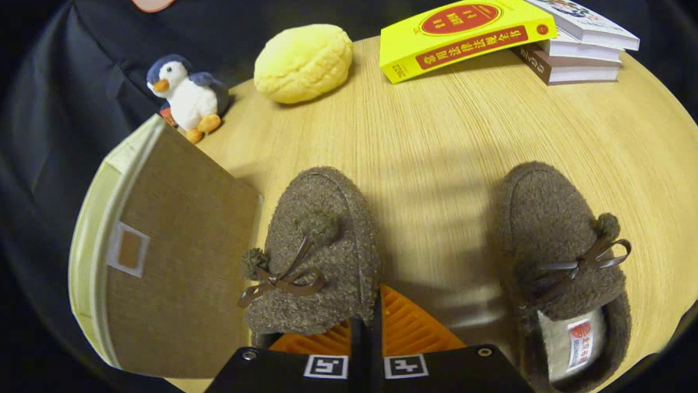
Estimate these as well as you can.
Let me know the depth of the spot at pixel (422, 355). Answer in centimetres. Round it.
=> 7 cm
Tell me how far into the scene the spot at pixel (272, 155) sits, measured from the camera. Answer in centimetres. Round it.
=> 35 cm
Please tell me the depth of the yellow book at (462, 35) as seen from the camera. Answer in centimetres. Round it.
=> 24 cm
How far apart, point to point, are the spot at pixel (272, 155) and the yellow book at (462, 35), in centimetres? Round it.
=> 32 cm
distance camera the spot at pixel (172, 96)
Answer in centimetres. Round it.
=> 40 cm
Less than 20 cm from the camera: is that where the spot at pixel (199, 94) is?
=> no
